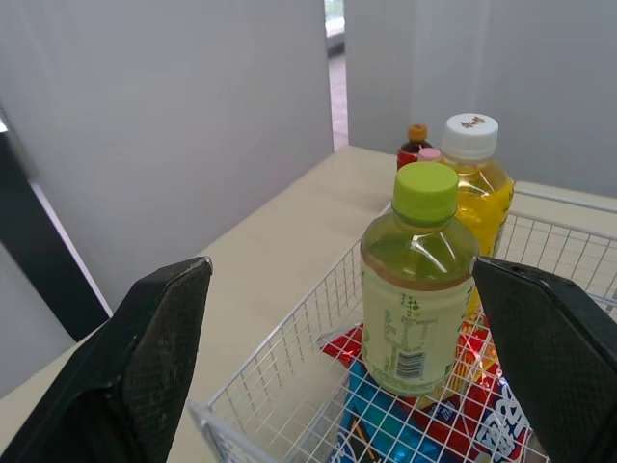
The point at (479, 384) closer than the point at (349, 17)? Yes.
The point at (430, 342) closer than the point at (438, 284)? No.
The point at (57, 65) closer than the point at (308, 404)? No.
